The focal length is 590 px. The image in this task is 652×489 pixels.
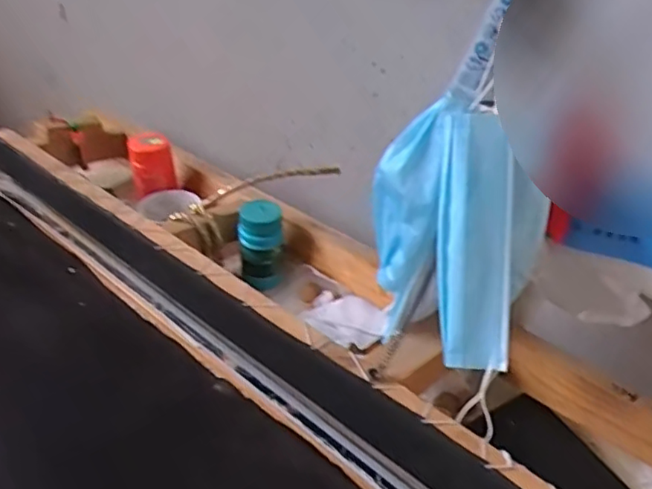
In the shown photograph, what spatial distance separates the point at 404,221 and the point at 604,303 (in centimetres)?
18.3

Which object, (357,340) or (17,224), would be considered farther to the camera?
(17,224)

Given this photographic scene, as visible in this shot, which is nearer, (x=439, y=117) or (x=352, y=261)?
(x=439, y=117)

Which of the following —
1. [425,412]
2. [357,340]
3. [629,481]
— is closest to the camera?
[425,412]

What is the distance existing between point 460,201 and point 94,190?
427 millimetres

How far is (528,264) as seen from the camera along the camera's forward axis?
439mm

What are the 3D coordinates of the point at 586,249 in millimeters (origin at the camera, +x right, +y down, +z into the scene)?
(208, 4, 471)

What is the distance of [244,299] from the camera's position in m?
0.51

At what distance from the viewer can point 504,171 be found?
0.40m

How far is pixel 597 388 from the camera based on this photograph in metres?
0.47

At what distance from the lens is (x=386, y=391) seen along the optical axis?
0.43m

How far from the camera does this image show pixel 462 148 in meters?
0.40

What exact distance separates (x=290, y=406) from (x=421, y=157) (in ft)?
0.77

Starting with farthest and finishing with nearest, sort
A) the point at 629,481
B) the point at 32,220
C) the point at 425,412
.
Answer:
the point at 32,220, the point at 629,481, the point at 425,412

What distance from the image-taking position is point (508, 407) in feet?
1.66

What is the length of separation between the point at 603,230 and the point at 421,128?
16.4cm

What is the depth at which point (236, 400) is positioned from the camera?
1.697 feet

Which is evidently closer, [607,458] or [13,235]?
[607,458]

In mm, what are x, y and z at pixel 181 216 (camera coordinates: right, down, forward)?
(-151, -29, 620)

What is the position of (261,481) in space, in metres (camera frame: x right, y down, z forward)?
(-0.055, 0.202, 0.503)

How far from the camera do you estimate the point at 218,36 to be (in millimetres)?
699

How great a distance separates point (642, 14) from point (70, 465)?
52.8 centimetres

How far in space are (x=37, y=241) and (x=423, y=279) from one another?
0.47 meters
